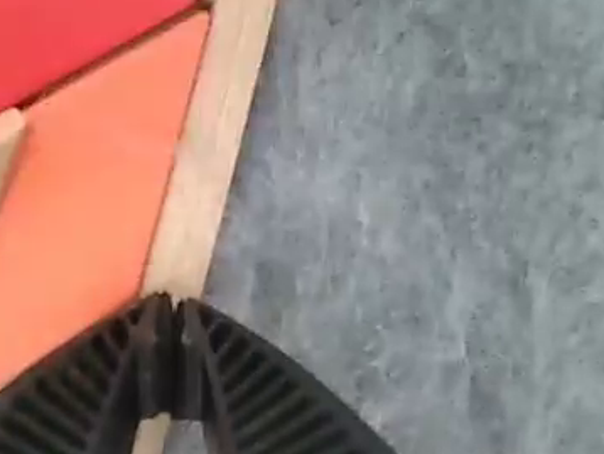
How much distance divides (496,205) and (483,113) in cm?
1.7

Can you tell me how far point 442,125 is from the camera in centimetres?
14.3

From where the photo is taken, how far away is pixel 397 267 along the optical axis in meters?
0.142

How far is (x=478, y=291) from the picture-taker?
0.147 metres

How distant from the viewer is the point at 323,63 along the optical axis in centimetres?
13.6

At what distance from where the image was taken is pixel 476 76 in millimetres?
145

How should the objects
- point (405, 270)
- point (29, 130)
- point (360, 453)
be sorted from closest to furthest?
point (360, 453), point (29, 130), point (405, 270)

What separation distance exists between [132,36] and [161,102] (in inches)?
0.46

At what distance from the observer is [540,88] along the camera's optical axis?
0.486ft

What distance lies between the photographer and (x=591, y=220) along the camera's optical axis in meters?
0.152

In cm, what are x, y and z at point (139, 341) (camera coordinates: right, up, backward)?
(-2.3, -1.6, -10.8)

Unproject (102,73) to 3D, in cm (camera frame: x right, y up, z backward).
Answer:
(-3.2, 2.5, -11.9)

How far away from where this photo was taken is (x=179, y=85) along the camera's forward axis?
0.125m

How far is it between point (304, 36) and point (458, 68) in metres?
0.030

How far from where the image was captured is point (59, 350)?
10.3cm

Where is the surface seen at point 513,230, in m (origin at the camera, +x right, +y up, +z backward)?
(0.039, -0.001, -0.148)

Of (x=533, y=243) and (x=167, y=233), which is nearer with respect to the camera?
(x=167, y=233)

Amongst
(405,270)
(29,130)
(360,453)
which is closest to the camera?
(360,453)

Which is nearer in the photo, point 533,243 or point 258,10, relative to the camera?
point 258,10

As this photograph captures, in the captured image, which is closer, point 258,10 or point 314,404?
point 314,404

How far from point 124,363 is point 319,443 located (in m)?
0.028

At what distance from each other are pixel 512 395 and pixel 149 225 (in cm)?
7.6

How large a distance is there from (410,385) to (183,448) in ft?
0.141
